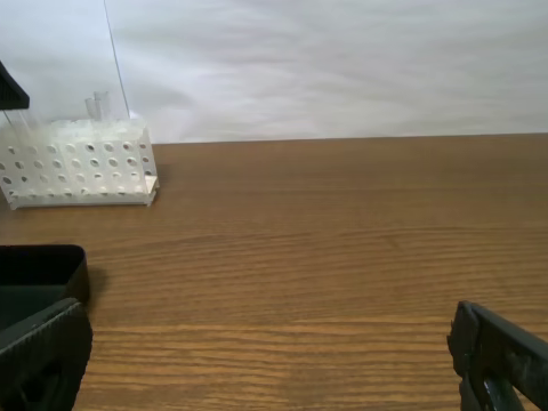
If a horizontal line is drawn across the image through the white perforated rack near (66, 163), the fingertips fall below it.
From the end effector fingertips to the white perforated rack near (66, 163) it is 42.2cm.
